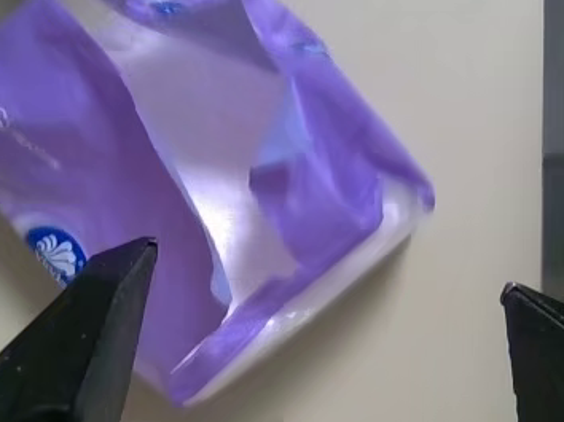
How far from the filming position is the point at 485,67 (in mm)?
246

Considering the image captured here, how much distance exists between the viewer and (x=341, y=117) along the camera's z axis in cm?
19.3

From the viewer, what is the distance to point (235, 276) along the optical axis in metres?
0.174

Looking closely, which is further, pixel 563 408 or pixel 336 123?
pixel 336 123

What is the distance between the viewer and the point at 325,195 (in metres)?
0.176

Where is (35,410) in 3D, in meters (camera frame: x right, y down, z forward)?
(-0.026, 0.021, 0.066)

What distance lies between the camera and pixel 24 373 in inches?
2.79

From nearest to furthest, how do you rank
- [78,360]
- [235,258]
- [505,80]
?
1. [78,360]
2. [235,258]
3. [505,80]

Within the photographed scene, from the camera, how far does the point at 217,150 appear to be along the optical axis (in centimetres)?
18.5

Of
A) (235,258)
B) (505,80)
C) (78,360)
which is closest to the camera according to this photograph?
(78,360)

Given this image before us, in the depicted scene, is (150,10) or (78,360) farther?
(150,10)

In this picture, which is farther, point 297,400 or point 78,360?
point 297,400

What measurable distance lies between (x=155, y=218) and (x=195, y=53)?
0.053 meters

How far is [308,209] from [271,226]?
11mm

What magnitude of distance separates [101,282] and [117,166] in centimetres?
9.7

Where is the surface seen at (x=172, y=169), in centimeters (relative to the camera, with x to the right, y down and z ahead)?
(-3.1, -1.2, 18.0)

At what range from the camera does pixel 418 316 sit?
21.9 centimetres

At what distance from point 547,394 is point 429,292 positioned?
133mm

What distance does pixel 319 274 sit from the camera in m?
0.171

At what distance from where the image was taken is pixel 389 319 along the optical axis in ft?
0.716

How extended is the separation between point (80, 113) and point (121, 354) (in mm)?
108

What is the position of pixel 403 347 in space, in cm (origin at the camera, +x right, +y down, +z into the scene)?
(4.2, 4.7, 21.5)
